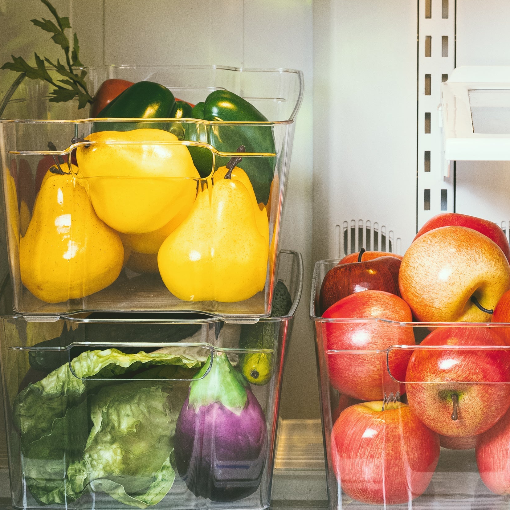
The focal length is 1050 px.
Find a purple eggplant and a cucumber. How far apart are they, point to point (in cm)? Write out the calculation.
Purple eggplant: at (221, 434), depth ≈ 75.0 cm
Cucumber: at (107, 337), depth ≈ 74.8 cm
Offset in the image plane ≈ 10.7 cm
Depth offset = 75.0 - 74.8 = 0.2 cm
Total distance = √(offset in the image plane² + depth offset²) = √(10.7² + 0.2²) = 10.7 cm
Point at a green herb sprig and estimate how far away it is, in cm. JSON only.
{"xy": [66, 69], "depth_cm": 88.7}
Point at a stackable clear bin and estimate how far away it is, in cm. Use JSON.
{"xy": [144, 194], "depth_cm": 72.2}
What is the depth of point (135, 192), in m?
0.722
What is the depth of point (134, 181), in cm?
72.0
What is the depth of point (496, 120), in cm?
83.4
